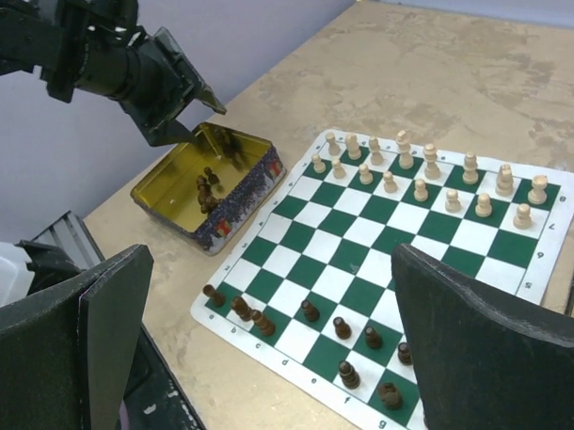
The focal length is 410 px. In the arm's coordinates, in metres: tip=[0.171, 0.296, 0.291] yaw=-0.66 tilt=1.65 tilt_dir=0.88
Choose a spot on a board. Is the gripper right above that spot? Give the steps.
Board: pixel (310, 255)
Going straight down, the gripper lands: below the image
Offset right in the image ≈ -0.056 m
Offset up in the image ≈ 0.205 m
Image right, in the arm's axes = (cos(yaw), sin(yaw)) = (cos(-0.66), sin(-0.66)) = (0.790, -0.613)
Image up, in the arm's axes = (-sin(yaw), cos(yaw)) = (0.613, 0.790)
Move = offset right * image right + offset up * image up = -0.056 * (0.790, -0.613) + 0.205 * (0.613, 0.790) = (0.081, 0.196) m
New position = tip + move = (0.171, 0.296) + (0.081, 0.196) = (0.252, 0.492) m
Length of the move = sqrt(0.081^2 + 0.196^2) = 0.212 m
Lined up (within 0.02 m)? 0.212 >= 0.02, so no
